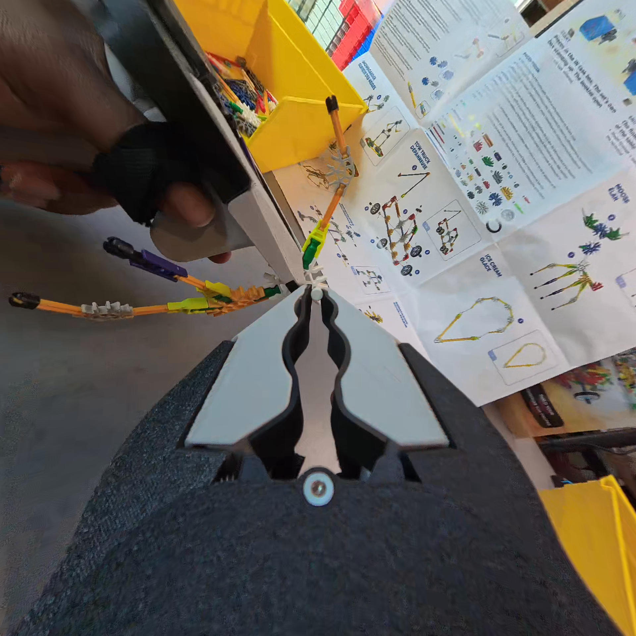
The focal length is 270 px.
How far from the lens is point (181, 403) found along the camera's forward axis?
2.88 inches

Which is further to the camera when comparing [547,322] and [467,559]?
[547,322]

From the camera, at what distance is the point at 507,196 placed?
0.34m

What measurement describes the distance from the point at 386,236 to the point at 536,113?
216 millimetres

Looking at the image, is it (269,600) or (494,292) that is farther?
(494,292)

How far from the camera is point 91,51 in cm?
9.5

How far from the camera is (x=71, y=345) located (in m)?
0.14

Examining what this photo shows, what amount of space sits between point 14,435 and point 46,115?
12.5 cm

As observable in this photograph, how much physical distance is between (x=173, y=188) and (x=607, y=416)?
55.9cm

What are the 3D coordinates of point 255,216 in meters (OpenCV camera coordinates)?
(-0.027, -0.044, 0.116)

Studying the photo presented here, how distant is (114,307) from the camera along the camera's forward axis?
124 millimetres

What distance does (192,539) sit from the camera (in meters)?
0.04

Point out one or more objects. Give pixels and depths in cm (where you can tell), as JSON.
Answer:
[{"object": "white rod", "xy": [317, 293], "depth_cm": 13.2}, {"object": "model", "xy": [220, 299], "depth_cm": 14.4}, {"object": "yellow bin", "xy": [302, 131]}]

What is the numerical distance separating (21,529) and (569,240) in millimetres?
495

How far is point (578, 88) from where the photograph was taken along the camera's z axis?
319 millimetres

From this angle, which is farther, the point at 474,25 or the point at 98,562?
the point at 474,25

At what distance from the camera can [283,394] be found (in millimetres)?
76

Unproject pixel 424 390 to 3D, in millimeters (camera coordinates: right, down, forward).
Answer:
(31, 21, 78)
